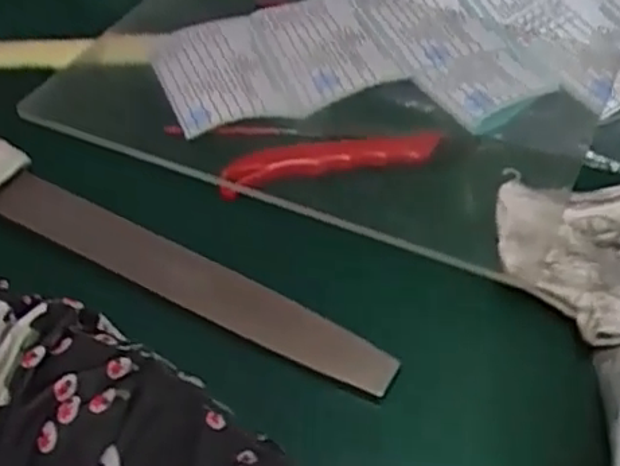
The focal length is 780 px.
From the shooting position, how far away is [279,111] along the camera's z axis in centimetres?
44.6

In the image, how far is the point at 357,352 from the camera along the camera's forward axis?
33.5cm

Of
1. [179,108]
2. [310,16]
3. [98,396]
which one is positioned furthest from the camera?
[310,16]

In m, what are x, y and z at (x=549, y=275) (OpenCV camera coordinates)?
(0.109, 0.019, 0.356)

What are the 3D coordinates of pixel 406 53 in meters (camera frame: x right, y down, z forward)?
(0.059, -0.109, 0.472)

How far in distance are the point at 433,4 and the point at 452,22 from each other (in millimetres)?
19

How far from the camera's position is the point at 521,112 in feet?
1.44

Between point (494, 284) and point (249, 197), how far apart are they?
12.9 cm

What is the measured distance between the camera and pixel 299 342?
339 mm

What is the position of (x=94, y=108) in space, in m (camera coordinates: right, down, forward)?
(-0.123, -0.071, 0.449)

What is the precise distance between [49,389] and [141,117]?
0.23 metres

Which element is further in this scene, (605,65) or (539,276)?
(605,65)

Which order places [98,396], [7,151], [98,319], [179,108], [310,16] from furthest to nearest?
[310,16], [179,108], [7,151], [98,319], [98,396]

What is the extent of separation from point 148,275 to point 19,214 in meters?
0.08

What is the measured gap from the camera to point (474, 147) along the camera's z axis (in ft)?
1.39

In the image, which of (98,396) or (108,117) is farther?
(108,117)

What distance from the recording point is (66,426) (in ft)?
0.78

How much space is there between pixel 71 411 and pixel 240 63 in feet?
0.91

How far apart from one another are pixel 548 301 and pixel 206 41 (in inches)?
10.48

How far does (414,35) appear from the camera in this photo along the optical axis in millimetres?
484

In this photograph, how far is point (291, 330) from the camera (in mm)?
344

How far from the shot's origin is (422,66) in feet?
1.51
